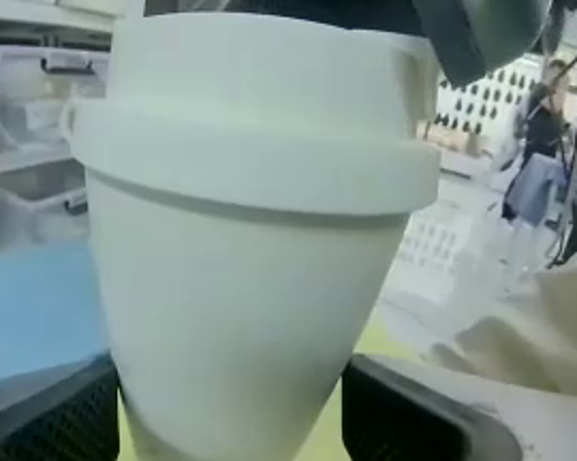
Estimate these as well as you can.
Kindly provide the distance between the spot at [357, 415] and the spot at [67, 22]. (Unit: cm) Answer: 112 cm
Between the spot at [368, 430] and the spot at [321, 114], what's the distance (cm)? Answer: 10 cm
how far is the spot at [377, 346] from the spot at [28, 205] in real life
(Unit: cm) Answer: 94 cm
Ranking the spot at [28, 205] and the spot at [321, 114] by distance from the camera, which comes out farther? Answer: the spot at [28, 205]
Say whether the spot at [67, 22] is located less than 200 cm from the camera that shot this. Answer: yes
